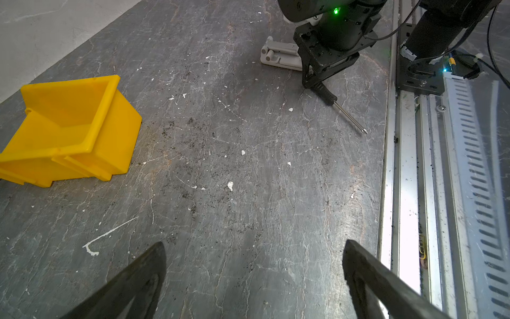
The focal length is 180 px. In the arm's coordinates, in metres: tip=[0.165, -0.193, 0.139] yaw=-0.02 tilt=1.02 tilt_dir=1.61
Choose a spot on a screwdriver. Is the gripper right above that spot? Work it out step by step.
Screwdriver: at (339, 106)
Going straight down, the gripper lands at: (264, 262)
Error right in the image ≈ 0.136 m
Error up in the image ≈ 0.212 m
Image right, in the arm's axes = (cos(yaw), sin(yaw)) = (cos(-0.02), sin(-0.02)) = (1.000, -0.020)
Image up, in the arm's axes = (-sin(yaw), cos(yaw)) = (0.020, 1.000)
Move = error right × image right + error up × image up = 0.136 × (1.000, -0.020) + 0.212 × (0.020, 1.000) = (0.140, 0.209) m
Target = tip + move = (0.165, -0.193) + (0.140, 0.209) = (0.305, 0.016) m
Distance to move = √(0.140² + 0.209²) = 0.252 m
Lined up (within 0.02 m)? 0.252 ≥ 0.02, so no
